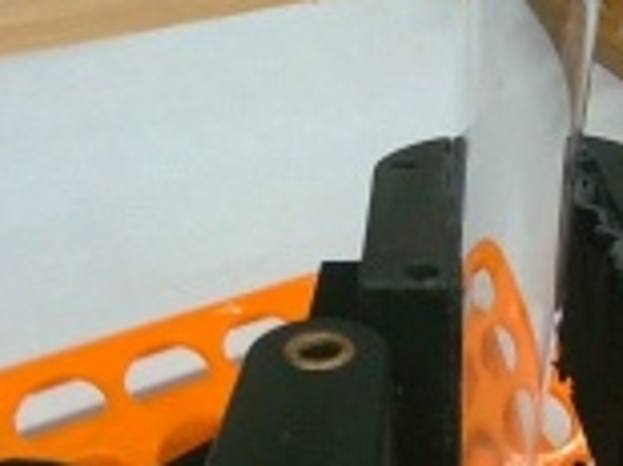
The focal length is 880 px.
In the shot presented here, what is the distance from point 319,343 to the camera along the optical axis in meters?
0.074

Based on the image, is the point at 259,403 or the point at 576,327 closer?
the point at 259,403

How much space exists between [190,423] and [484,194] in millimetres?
125

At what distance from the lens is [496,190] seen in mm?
79

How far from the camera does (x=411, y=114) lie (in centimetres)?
36.3

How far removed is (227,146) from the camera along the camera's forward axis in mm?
343

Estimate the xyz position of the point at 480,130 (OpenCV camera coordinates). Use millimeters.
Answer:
(15, -9, 76)

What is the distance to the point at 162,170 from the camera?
1.085 feet

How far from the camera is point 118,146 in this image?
1.117 feet

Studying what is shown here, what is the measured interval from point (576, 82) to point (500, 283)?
0.022 meters

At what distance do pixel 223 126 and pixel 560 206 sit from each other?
0.281 metres

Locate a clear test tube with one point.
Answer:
(516, 166)

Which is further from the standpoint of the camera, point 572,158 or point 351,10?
point 351,10

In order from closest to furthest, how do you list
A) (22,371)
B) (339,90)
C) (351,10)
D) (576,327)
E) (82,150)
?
(576,327), (22,371), (82,150), (339,90), (351,10)

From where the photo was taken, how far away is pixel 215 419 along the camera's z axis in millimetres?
191

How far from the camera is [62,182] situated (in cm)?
32.4

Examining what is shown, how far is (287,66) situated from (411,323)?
32.2cm

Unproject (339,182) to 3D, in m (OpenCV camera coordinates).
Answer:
(0.011, -0.019, 0.329)
